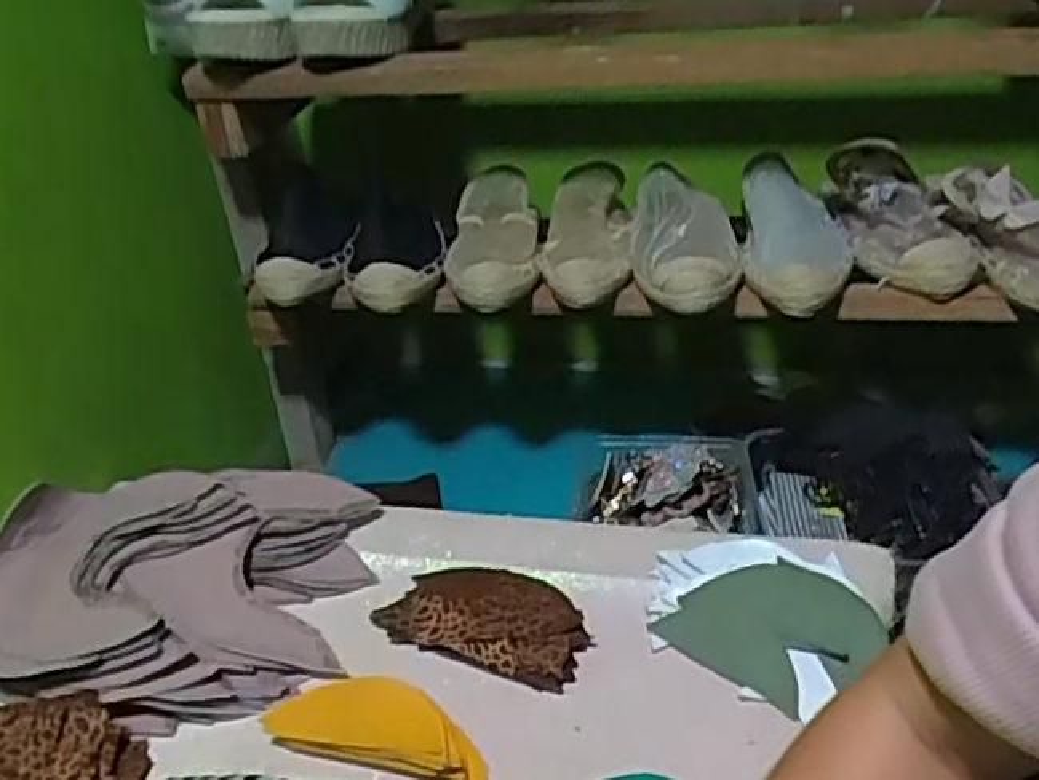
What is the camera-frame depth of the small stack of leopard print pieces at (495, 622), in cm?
68.0
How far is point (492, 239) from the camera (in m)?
0.818
